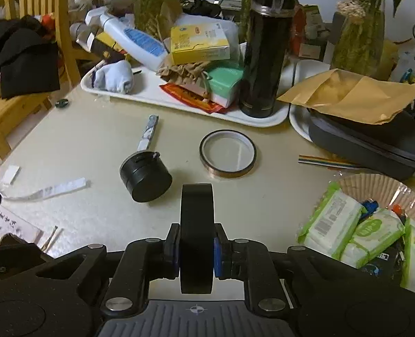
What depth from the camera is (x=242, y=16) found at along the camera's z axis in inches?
17.68

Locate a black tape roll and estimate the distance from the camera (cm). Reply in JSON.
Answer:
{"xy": [197, 233], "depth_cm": 11.8}

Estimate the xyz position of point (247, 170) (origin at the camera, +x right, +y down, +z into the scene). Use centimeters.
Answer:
(5.8, 0.4, 37.1)

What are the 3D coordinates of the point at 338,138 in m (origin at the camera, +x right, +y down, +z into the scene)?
(0.187, -0.043, 0.335)

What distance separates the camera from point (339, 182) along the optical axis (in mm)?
333

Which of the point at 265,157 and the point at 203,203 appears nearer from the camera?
the point at 203,203

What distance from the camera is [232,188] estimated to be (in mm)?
356

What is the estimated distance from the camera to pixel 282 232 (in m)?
0.316

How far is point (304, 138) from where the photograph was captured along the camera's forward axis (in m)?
0.421

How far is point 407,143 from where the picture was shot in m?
0.298

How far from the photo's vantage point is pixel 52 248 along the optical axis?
11.33 inches

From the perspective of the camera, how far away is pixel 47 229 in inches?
11.95

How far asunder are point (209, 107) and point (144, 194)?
0.659 ft

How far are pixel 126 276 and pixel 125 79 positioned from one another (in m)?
0.455

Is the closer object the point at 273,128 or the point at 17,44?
the point at 273,128

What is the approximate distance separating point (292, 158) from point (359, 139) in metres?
0.111

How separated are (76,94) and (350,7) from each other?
1.758ft

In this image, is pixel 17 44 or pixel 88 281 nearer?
pixel 88 281
